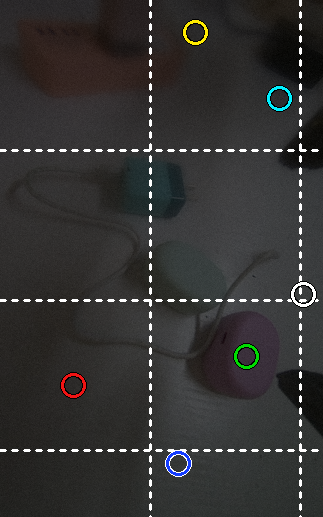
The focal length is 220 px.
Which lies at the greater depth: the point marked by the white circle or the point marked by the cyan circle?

The point marked by the cyan circle

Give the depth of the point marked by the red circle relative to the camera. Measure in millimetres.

~124 mm

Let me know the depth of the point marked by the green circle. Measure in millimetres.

~138 mm

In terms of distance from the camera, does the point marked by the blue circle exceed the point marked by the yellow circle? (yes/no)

No

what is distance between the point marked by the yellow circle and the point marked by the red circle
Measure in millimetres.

~500 mm

